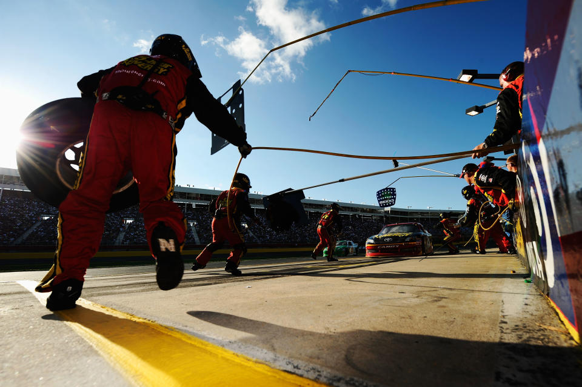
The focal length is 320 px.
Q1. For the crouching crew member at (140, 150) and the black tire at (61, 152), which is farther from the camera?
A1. black tire

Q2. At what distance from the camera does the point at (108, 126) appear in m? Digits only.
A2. 1.68

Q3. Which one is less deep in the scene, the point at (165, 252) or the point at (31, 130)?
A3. point at (165, 252)

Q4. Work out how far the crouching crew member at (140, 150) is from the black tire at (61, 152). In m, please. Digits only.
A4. 0.88

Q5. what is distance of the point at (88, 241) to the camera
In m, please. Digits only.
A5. 1.62

